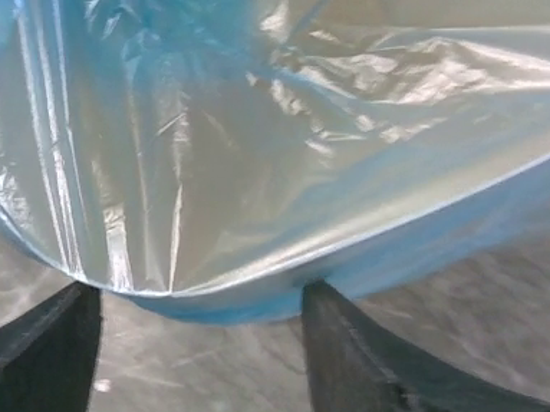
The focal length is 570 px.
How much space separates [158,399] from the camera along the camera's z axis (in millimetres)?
366

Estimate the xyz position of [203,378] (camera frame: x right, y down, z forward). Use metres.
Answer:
(-0.048, 0.114, 0.367)

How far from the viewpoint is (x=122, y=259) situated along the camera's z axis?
132 mm

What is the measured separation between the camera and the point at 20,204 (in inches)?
5.13

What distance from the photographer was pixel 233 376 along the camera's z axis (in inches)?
14.43

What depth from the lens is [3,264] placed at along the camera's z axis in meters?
0.395

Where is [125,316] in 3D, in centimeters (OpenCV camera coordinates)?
(-10.3, 7.6, 38.1)

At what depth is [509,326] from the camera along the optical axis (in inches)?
14.38

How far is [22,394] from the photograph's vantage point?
87 mm

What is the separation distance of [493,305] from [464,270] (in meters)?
0.027

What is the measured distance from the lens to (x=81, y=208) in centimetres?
13.4

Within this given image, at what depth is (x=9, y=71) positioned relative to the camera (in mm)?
135

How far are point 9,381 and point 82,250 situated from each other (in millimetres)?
51

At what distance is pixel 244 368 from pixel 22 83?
27.3 centimetres

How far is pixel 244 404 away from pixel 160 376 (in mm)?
59

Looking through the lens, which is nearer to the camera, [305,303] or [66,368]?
[66,368]

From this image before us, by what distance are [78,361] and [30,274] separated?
11.89 inches

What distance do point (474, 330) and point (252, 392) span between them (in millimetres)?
146

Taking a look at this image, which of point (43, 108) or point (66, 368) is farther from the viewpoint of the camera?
point (43, 108)

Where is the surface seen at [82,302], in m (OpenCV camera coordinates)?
(-0.044, 0.022, 0.126)
